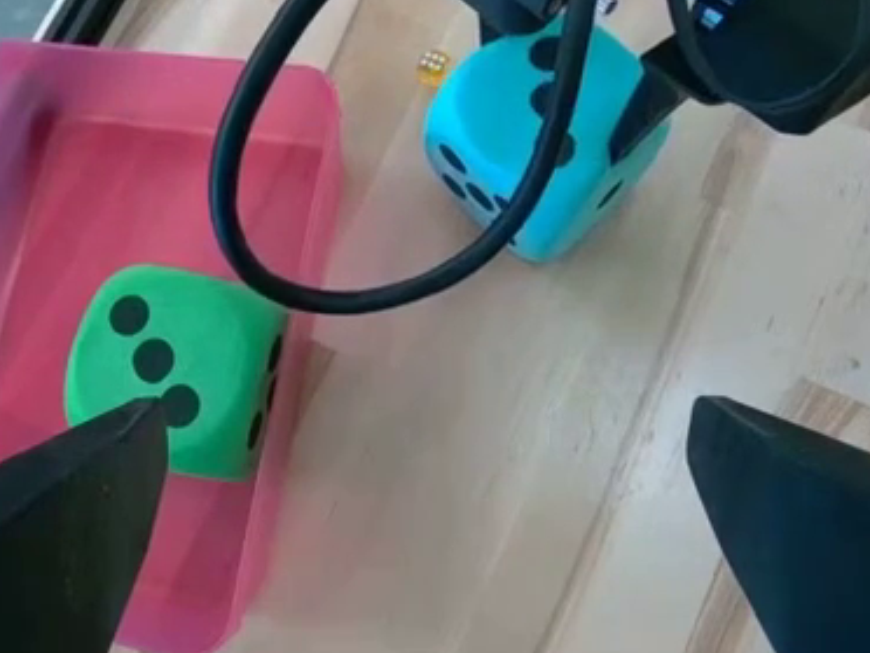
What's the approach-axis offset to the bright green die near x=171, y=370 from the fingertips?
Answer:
0.175 metres
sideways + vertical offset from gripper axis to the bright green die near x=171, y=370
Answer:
left 0.087 metres; down 0.076 metres
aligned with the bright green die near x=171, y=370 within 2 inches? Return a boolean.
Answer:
false
